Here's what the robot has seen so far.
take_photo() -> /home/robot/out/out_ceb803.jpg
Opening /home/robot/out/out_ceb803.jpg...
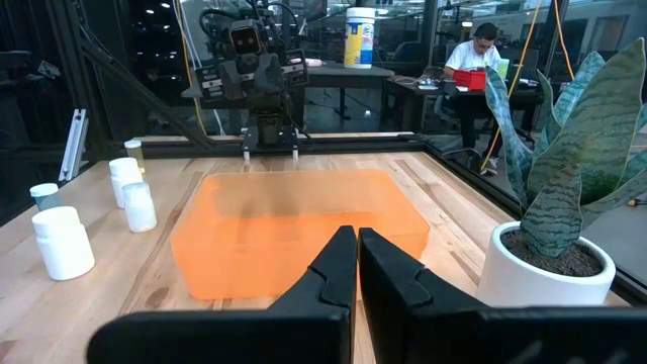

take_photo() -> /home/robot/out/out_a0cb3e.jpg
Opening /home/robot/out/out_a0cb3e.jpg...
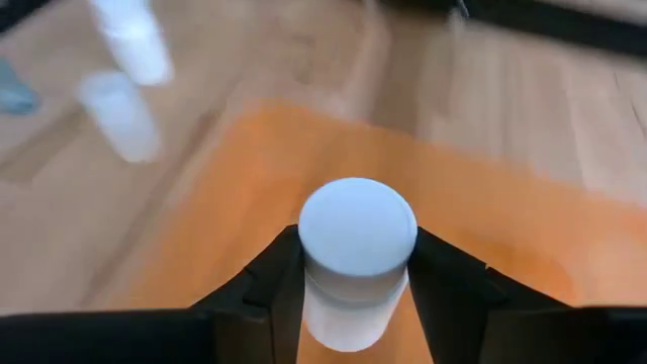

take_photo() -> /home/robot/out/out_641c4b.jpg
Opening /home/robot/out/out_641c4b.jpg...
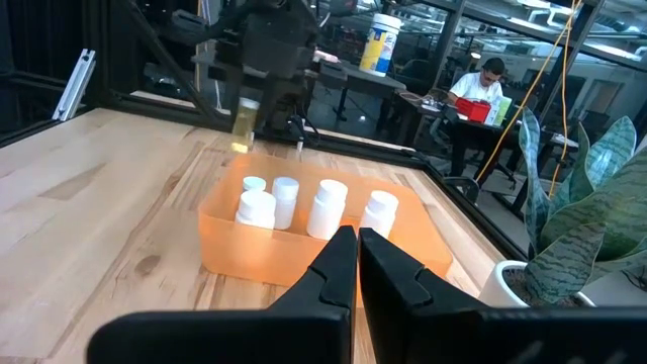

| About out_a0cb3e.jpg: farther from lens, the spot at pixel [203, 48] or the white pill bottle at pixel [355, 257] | the spot at pixel [203, 48] |
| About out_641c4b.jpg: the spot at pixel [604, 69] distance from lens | 138.8 inches |
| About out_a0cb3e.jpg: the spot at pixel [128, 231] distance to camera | 8.5 inches |
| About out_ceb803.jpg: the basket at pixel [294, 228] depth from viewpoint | 18.0 inches |
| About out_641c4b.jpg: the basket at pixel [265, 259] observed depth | 12.2 inches |
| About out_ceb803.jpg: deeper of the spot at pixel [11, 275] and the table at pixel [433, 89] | the table at pixel [433, 89] |
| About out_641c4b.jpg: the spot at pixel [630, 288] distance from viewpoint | 87.1 inches |
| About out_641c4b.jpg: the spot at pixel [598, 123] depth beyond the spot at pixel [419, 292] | 142.8 inches |
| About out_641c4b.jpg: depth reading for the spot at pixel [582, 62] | 138.4 inches |
